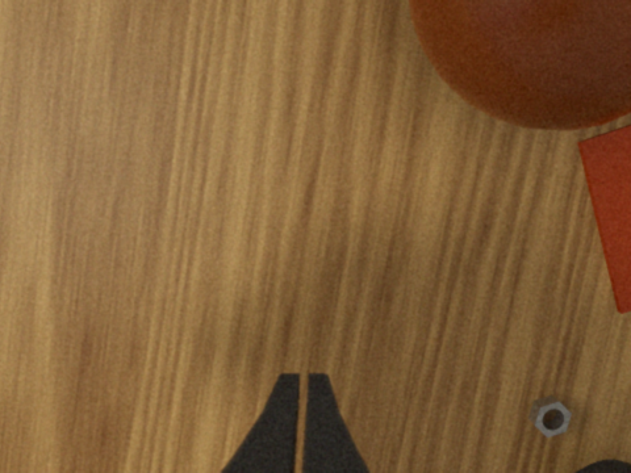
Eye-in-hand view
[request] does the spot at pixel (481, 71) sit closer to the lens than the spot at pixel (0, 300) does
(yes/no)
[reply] yes
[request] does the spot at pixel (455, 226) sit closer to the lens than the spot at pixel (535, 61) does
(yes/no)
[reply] no
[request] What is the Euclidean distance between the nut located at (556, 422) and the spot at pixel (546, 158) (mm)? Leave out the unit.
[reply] 76
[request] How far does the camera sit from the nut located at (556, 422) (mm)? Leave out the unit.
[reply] 211
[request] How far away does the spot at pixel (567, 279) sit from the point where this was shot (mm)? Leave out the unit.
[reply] 206
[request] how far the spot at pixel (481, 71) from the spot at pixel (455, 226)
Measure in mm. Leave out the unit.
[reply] 62
